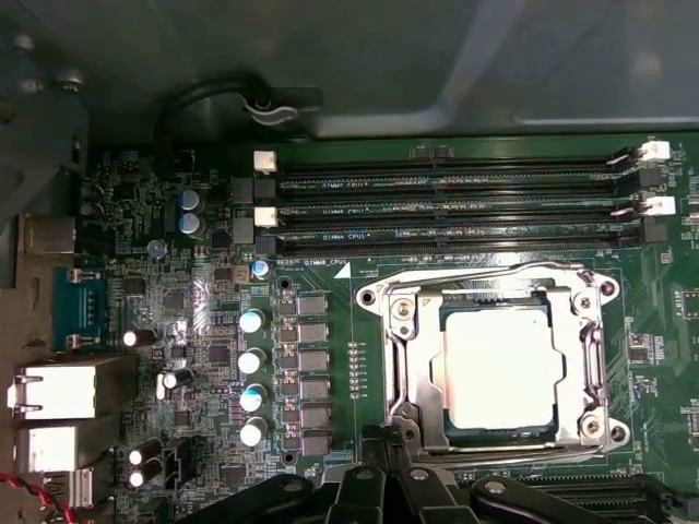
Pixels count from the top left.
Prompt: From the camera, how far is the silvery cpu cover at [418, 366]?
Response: It's roughly 16 centimeters from the lens.

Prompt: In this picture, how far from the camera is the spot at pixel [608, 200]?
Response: 17 centimeters, roughly.

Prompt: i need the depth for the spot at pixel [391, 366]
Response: Maybe 16 centimeters.

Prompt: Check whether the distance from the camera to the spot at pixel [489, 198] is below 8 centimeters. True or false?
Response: false

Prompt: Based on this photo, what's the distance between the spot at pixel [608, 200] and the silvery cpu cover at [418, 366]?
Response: I'd say 10 centimeters.

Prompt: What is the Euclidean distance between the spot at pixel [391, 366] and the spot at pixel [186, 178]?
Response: Straight line: 11 centimeters.

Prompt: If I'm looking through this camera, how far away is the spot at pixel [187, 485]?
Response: It's 16 centimeters away.

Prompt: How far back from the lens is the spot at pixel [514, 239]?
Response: The spot at pixel [514, 239] sits about 17 centimeters away.

